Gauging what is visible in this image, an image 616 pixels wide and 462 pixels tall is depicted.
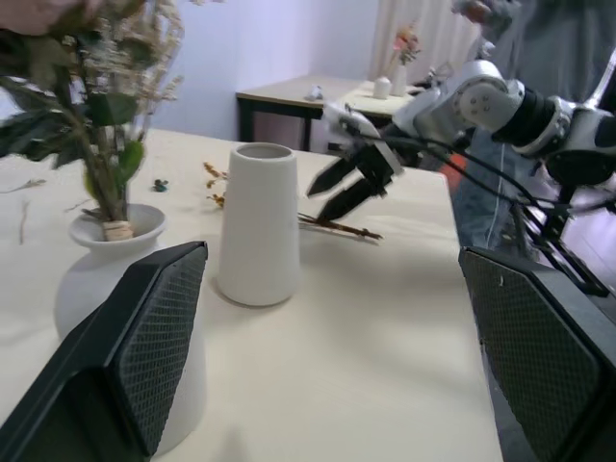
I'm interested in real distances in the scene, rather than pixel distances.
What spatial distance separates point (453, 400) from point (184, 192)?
18.24 inches

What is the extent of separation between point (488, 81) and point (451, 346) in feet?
0.82

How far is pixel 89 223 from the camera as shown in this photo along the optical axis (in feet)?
0.66

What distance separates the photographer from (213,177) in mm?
644

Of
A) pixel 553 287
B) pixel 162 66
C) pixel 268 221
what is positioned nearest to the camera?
pixel 553 287

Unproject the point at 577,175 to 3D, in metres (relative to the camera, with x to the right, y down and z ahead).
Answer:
(0.274, -0.058, 0.382)

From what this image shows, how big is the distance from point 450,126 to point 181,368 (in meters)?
0.38

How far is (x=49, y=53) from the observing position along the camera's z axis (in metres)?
0.15

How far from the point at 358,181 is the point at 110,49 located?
31.0cm

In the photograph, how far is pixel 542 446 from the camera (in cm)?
6.8

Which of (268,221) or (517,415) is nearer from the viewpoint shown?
(517,415)

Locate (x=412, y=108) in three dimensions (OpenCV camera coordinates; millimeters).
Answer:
(113, -133, 407)

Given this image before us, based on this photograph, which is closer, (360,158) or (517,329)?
(517,329)

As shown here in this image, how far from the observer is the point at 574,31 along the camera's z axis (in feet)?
3.11

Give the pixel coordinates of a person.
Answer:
[539, 38]

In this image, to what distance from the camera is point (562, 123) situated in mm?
374

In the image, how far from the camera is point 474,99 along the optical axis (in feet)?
1.22

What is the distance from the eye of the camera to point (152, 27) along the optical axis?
0.17 meters
